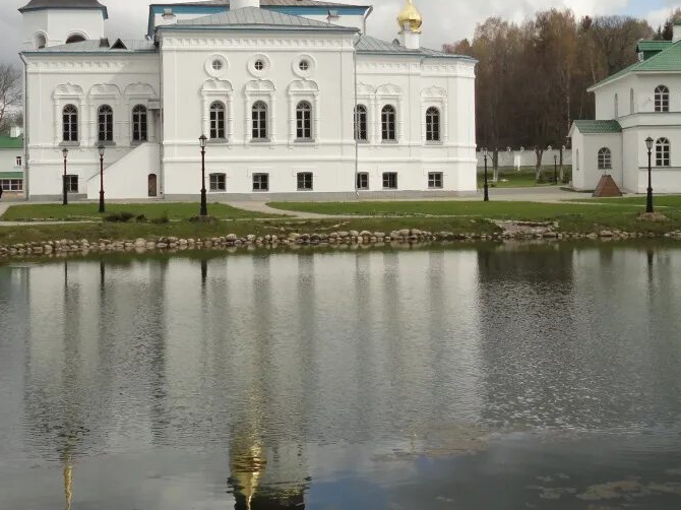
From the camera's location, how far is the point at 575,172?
58.8 meters

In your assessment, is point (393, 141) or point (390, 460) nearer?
point (390, 460)

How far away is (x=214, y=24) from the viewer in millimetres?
49474

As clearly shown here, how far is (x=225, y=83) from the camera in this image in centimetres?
4988

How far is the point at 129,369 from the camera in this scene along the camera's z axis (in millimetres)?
14044

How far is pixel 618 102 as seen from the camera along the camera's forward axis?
189 ft

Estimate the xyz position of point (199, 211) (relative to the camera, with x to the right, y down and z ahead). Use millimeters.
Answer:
(-5016, -1543, 38891)

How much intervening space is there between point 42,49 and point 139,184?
9835 millimetres

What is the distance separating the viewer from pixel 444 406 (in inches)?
469

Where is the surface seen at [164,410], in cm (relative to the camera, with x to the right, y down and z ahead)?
(-189, 166, 1181)

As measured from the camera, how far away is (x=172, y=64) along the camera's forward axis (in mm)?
49429

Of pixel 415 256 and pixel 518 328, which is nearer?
pixel 518 328

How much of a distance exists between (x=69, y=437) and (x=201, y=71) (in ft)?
133

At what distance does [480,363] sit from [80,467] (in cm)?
607

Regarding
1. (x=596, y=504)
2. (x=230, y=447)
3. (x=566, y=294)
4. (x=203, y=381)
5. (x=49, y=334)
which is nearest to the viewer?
(x=596, y=504)

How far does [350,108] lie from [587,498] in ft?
140

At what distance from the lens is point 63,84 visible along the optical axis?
51.9m

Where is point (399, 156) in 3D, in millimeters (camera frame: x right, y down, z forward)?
(2877, -4768, 53126)

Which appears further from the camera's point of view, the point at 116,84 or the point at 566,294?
the point at 116,84

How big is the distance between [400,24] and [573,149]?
11.3m

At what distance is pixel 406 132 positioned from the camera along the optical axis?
53.5m

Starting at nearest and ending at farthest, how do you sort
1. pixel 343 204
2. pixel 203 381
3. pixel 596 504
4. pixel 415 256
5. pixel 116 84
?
pixel 596 504 < pixel 203 381 < pixel 415 256 < pixel 343 204 < pixel 116 84

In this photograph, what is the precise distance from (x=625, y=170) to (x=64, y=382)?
152 feet
